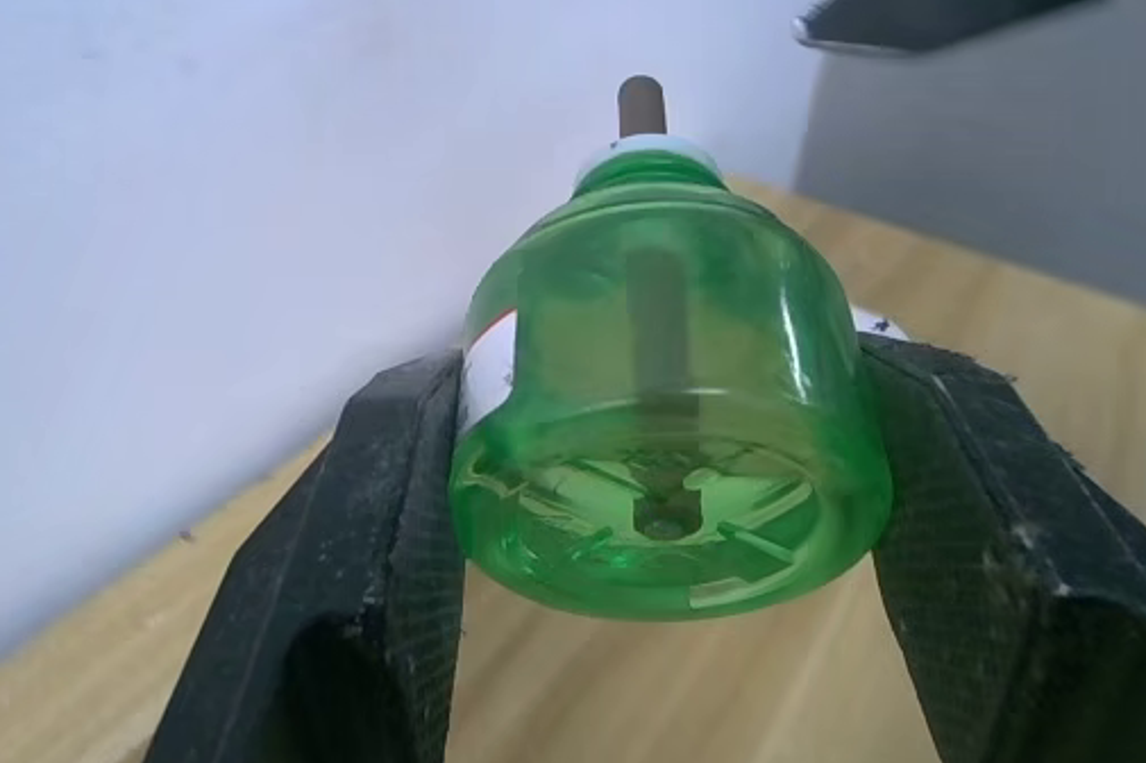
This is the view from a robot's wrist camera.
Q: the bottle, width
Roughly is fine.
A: Approximately 39mm.
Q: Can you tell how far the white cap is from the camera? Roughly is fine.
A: I'd estimate 108mm.
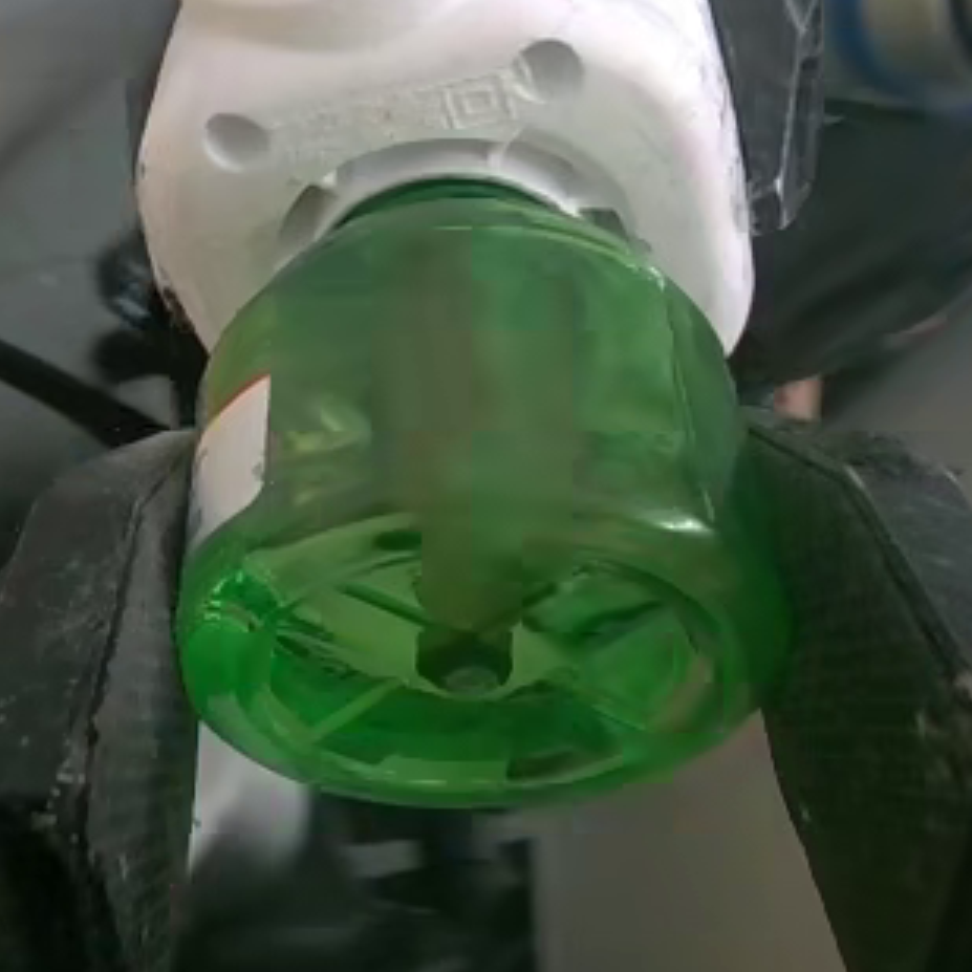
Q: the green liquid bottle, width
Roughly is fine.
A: Approximately 35mm.
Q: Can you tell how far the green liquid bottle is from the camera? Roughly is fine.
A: I'd estimate 76mm.
